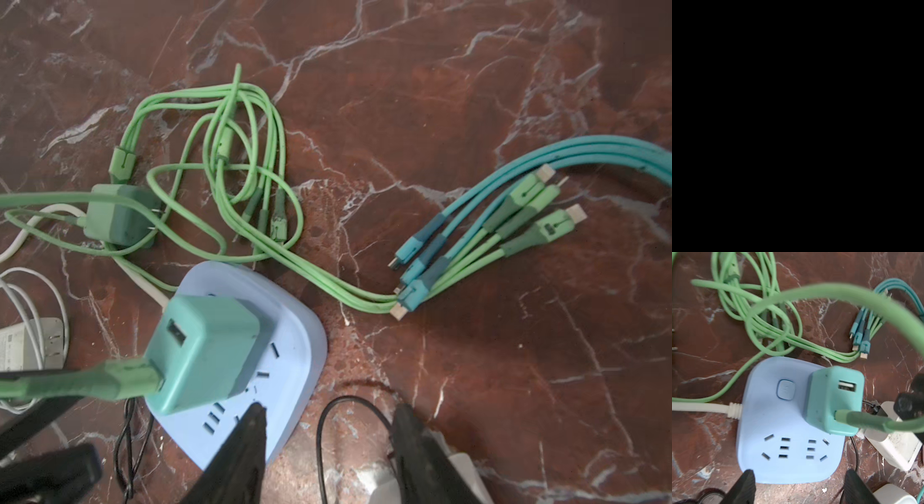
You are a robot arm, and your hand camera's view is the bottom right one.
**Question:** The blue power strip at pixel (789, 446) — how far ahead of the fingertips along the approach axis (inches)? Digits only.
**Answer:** 1.7

